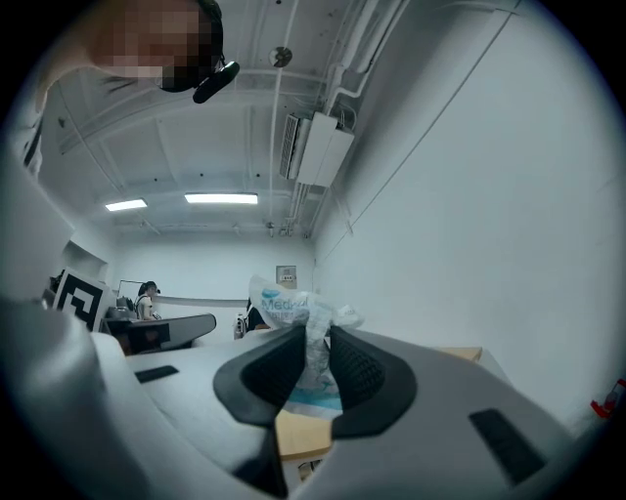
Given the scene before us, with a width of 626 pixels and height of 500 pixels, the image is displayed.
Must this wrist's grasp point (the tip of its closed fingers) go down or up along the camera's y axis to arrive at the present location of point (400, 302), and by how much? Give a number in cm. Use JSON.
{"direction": "down", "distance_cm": 36.8}

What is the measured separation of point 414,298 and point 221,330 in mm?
3449

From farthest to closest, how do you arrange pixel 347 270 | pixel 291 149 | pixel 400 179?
pixel 347 270, pixel 291 149, pixel 400 179

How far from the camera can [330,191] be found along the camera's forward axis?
256.5 centimetres

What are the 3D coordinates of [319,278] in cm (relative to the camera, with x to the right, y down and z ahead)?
(8.1, 58.5, 324.8)

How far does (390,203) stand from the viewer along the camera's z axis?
1.246 m

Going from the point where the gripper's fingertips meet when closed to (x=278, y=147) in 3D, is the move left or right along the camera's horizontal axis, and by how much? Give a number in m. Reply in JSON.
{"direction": "left", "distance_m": 0.582}

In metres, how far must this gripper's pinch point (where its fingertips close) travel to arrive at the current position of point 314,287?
3.342

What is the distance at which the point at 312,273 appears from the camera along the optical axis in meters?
3.494

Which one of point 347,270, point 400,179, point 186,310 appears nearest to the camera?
point 400,179

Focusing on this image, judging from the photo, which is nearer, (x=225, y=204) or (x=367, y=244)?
(x=367, y=244)

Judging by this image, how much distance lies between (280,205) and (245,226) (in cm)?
89.2

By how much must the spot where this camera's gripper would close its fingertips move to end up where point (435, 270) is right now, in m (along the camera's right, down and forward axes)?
(0.813, 0.064, 0.722)

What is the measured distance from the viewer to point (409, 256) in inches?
41.66

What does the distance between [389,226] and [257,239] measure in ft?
9.898

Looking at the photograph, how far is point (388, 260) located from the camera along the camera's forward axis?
128.2 centimetres

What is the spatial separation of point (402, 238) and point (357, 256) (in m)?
0.725

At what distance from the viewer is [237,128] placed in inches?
63.27

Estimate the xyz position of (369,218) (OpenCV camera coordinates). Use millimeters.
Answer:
(597, -385, 1571)

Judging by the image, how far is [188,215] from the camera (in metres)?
2.733

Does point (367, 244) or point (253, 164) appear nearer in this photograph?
point (367, 244)

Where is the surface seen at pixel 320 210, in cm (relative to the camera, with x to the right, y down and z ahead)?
(9.5, -86.7, 295.8)

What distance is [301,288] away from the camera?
3307mm

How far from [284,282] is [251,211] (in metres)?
1.762

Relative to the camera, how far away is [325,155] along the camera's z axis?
168.2 cm

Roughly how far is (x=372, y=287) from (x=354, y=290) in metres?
0.377

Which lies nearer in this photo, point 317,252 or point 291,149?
point 291,149
